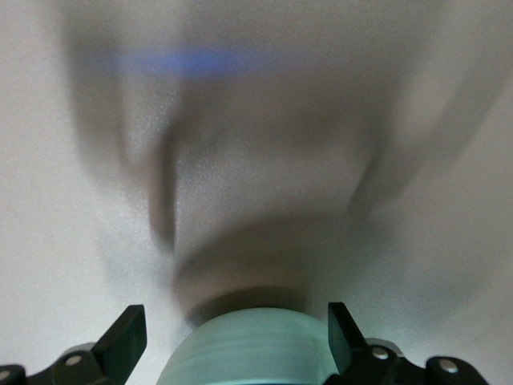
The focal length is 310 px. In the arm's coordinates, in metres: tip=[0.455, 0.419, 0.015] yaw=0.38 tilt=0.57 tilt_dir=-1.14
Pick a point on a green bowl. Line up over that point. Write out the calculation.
Green bowl: pixel (252, 353)
Where the gripper would land: (238, 306)
Gap right in the picture ≈ 0.007 m
Gap up in the picture ≈ 0.006 m, ignoring height (the point only appears below the landing spot because of the viewpoint)
Picture right, in the arm's axes = (cos(yaw), sin(yaw)) = (cos(0.38), sin(0.38)) = (0.929, 0.371)
Picture up, in the arm's axes = (-sin(yaw), cos(yaw)) = (-0.371, 0.929)
Move = gap right × picture right + gap up × picture up = 0.007 × (0.929, 0.371) + 0.006 × (-0.371, 0.929) = (0.004, 0.008) m
Goal = tip + move = (0.455, 0.419) + (0.004, 0.008) = (0.459, 0.427) m
Distance to move = √(0.004² + 0.008²) = 0.009 m
Lined up already (within 0.02 m)? 0.009 < 0.02, so yes
